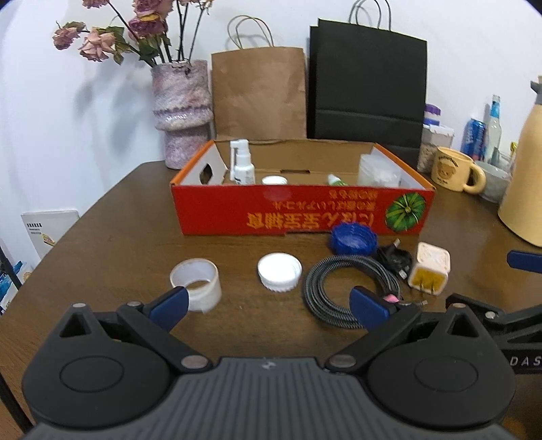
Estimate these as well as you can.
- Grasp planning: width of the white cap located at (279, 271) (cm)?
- Approximately 4.2 centimetres
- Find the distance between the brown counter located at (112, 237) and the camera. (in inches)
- Approximately 12.3 inches
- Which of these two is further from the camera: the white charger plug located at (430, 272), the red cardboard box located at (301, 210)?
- The red cardboard box
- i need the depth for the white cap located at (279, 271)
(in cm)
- Approximately 23.8 centimetres
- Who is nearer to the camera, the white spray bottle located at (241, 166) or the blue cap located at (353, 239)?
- The blue cap
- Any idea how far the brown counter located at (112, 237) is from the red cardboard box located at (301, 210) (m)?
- Approximately 0.267 metres
